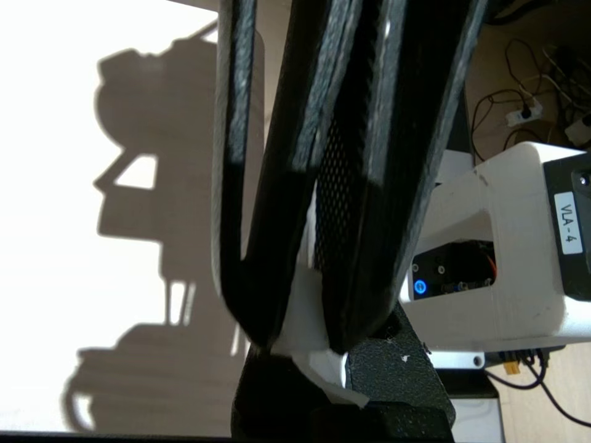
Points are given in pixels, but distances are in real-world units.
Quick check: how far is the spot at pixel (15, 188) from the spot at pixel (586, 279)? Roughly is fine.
The distance is about 36 centimeters.
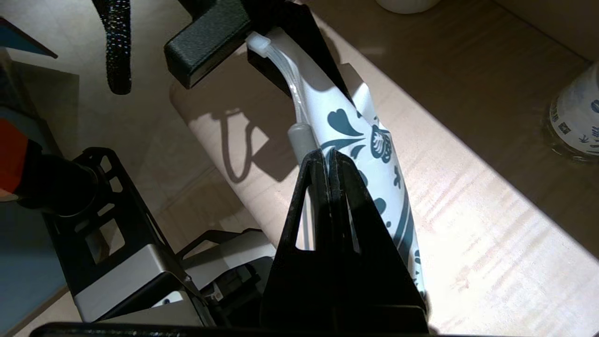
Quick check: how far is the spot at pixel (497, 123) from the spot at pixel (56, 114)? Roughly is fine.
The distance is about 218 centimeters.
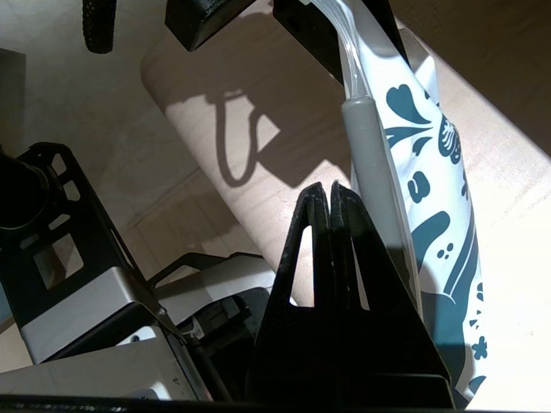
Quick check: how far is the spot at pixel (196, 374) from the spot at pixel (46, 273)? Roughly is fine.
The distance is about 24 centimeters.
